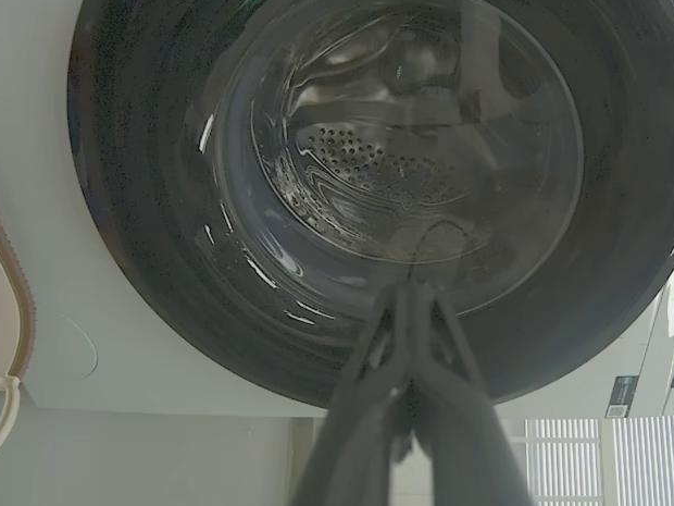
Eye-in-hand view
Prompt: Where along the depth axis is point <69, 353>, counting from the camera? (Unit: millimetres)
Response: 640

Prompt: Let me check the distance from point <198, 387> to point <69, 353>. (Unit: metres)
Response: 0.14

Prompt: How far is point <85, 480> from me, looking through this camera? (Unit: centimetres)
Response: 84

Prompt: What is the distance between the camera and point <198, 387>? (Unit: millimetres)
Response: 636

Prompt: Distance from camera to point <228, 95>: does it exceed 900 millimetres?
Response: Nope.

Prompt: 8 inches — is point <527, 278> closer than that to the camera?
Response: Nope.

